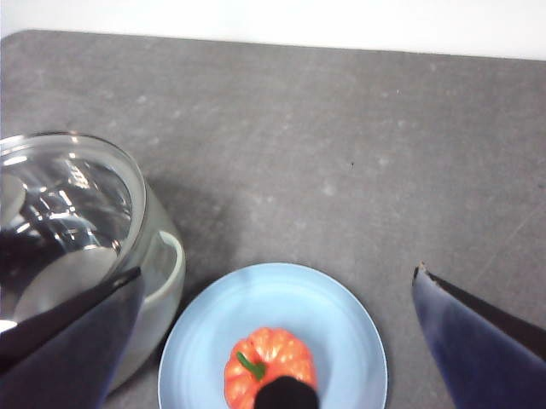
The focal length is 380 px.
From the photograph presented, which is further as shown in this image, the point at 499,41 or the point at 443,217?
the point at 499,41

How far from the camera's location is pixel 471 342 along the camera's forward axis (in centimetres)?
9.8

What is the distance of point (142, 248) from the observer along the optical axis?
30.4 centimetres

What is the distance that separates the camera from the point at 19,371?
7.3cm

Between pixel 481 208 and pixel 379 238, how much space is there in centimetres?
12.8

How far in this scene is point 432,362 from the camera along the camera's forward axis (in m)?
0.355

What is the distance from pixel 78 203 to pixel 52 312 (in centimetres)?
36.7

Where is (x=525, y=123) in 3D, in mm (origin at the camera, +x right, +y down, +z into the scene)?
(339, -110, 535)

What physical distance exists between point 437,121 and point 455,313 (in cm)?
50.4

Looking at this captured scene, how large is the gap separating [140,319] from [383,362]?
0.682ft

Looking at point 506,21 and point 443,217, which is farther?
point 506,21

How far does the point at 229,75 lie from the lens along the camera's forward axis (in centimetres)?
66.7

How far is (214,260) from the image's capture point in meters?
0.437

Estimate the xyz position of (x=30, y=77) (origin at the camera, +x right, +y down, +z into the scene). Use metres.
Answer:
(-0.463, -0.233, 0.716)

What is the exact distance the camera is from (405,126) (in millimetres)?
552

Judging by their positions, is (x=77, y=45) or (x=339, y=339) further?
(x=77, y=45)

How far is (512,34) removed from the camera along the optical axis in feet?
2.005

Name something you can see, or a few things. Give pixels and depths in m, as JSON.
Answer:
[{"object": "pumpkin", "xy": [270, 363], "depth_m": 0.309}, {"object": "plate", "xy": [342, 325], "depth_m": 0.376}]
